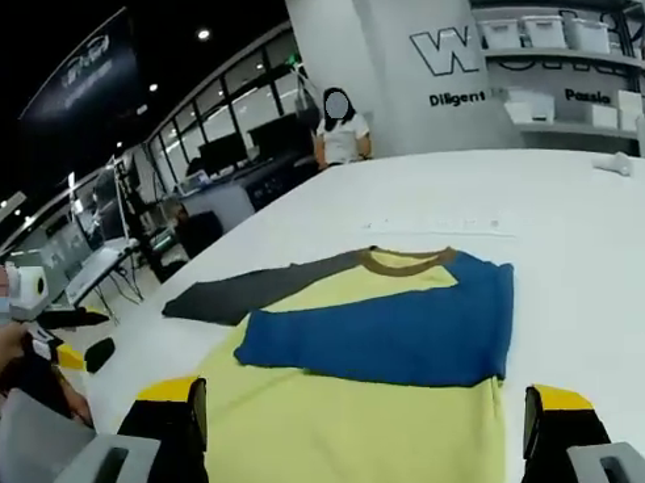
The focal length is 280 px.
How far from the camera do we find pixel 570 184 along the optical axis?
1.363 feet

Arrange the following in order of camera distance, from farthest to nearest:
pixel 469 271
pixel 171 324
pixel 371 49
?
pixel 371 49
pixel 171 324
pixel 469 271

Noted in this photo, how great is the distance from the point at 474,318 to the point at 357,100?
8.060 feet

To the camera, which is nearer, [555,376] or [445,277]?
[555,376]

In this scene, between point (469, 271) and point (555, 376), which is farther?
point (469, 271)

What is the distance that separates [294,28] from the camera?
219.2cm

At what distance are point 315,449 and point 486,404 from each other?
0.459 ft

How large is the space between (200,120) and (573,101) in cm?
545.8

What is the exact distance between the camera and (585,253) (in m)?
0.242

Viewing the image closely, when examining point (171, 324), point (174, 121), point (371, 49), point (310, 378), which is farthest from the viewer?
point (174, 121)

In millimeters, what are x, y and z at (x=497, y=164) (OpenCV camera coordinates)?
(478, -226, 644)

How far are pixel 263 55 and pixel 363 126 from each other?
2431 millimetres

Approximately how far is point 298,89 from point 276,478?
280.5 cm

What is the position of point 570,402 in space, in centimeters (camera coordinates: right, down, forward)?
(8.7, 5.8, 5.6)

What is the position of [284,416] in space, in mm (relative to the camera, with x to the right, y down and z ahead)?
(-40, 159, 217)

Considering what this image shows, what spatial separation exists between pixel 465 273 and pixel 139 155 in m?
6.781

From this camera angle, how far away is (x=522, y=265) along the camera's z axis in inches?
10.99

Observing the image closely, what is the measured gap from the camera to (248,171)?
7.470 ft

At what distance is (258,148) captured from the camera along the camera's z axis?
3.836 meters

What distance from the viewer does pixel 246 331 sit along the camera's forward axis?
34.1cm

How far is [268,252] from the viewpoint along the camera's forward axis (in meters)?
0.566

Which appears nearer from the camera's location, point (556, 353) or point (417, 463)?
point (417, 463)

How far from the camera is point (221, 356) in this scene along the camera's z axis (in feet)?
1.045
